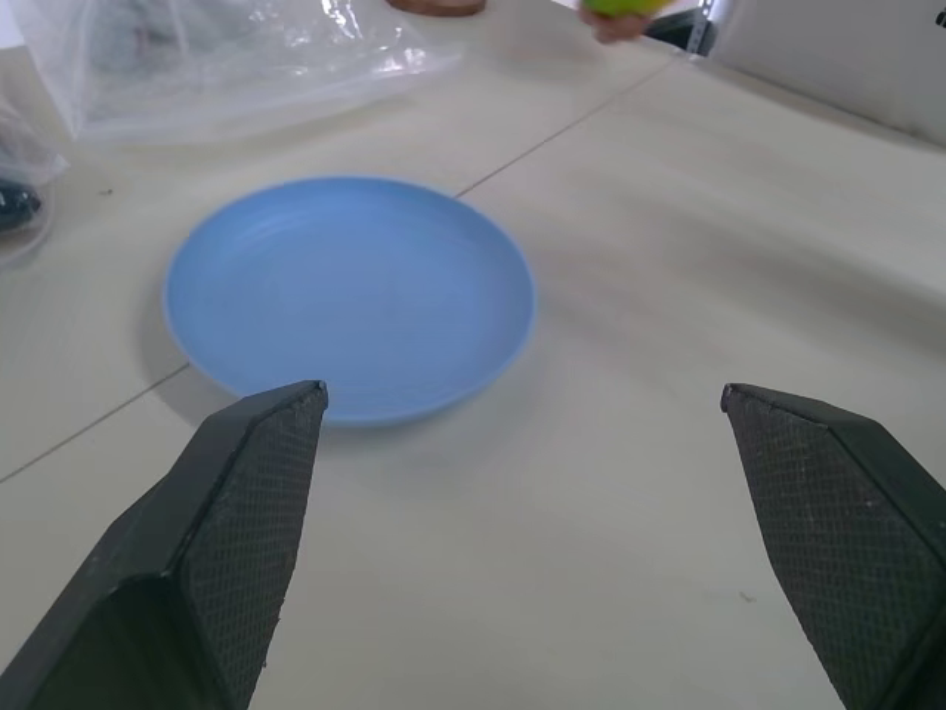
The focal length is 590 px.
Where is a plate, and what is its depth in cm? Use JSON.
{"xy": [373, 287], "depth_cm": 32.5}
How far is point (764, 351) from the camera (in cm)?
34.1
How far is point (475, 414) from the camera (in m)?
0.278
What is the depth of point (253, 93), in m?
0.430
